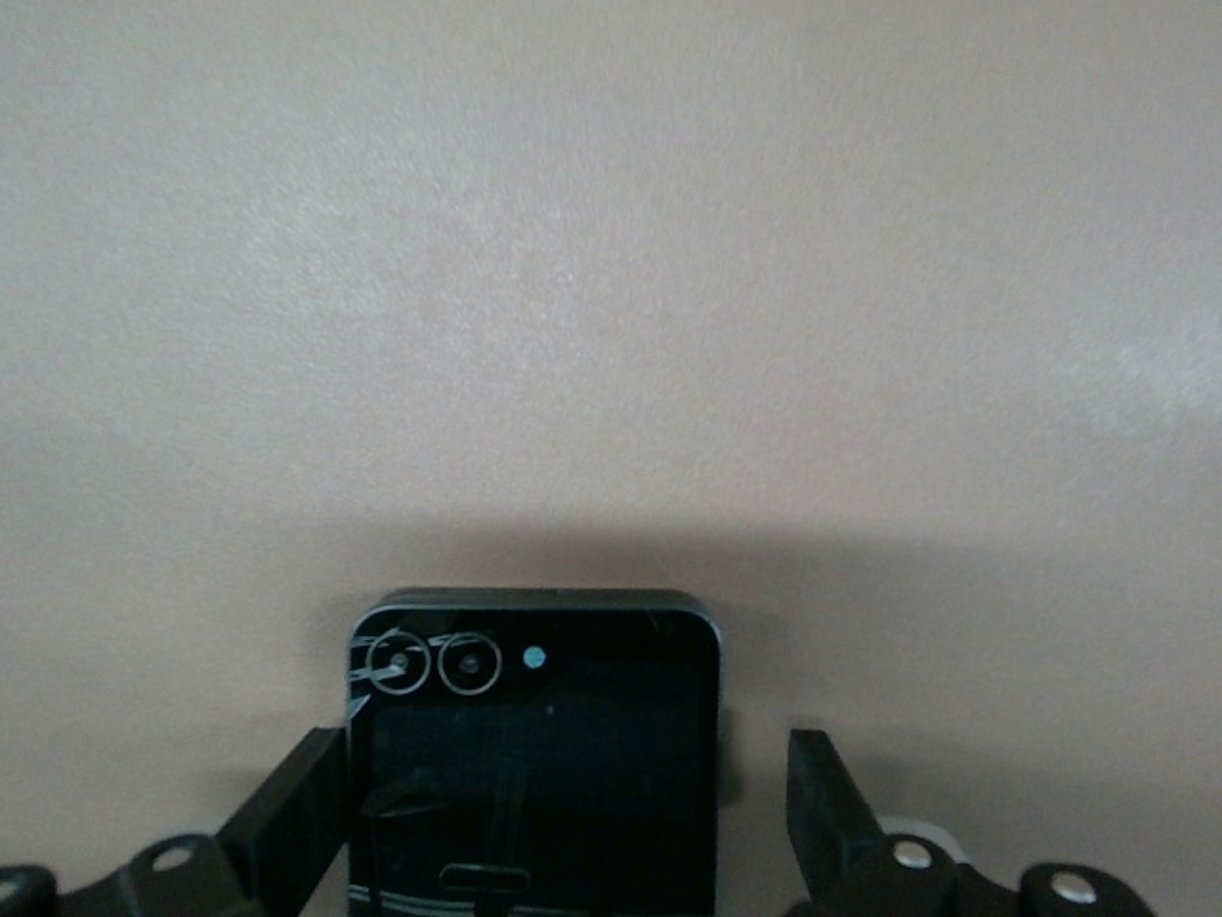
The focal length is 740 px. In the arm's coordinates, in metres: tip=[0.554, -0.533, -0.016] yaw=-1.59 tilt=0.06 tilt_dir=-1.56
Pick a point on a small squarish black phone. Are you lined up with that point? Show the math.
Small squarish black phone: at (537, 755)
Where the gripper would land: (570, 746)
Offset right in the image ≈ -0.006 m
Offset up in the image ≈ 0.011 m
Image right, in the arm's axes = (cos(yaw), sin(yaw)) = (cos(-1.59), sin(-1.59)) = (-0.019, -1.000)
Image up, in the arm's axes = (-sin(yaw), cos(yaw)) = (1.000, -0.019)
Move = offset right × image right + offset up × image up = -0.006 × (-0.019, -1.000) + 0.011 × (1.000, -0.019) = (0.011, 0.006) m
New position = tip + move = (0.554, -0.533) + (0.011, 0.006) = (0.565, -0.527) m
Length of the move = √(0.011² + 0.006²) = 0.013 m
Lined up (within 0.02 m)? 0.013 < 0.02, so yes
